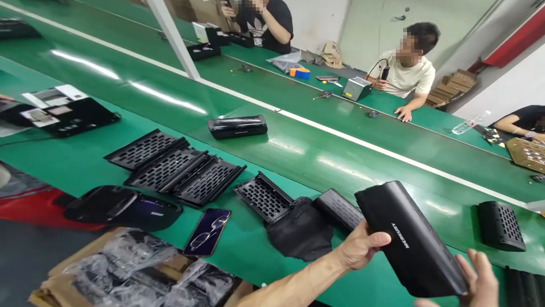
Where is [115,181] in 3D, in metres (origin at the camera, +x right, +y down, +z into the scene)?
(-0.493, 0.127, 0.777)

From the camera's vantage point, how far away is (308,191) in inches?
26.82

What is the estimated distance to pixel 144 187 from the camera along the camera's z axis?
0.718m

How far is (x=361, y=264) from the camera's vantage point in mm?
297

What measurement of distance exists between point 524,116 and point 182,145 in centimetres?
218.3

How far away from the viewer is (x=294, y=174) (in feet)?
2.438

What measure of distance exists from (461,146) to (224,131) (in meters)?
1.394

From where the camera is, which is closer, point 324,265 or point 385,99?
point 324,265

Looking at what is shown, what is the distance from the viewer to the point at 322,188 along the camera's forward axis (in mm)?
687

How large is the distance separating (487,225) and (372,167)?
563mm

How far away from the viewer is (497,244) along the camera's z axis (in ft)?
1.449

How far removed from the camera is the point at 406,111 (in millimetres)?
992

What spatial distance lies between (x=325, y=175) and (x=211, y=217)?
1.473 feet

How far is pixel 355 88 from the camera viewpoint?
3.402 ft

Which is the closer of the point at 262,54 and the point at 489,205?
the point at 489,205

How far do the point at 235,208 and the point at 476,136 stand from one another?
1616 millimetres

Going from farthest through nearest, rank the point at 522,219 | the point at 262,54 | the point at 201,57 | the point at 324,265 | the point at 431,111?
the point at 262,54, the point at 201,57, the point at 431,111, the point at 522,219, the point at 324,265

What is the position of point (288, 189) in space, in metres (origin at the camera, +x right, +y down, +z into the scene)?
(0.067, 0.184, 0.691)

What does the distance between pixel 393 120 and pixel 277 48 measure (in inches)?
57.04

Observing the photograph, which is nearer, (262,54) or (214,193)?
(214,193)

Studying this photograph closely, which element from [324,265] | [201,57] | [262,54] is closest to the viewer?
[324,265]

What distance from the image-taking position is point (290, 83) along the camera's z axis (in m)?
1.254

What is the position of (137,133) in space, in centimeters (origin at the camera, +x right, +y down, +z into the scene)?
(-52.9, -10.9, 95.3)
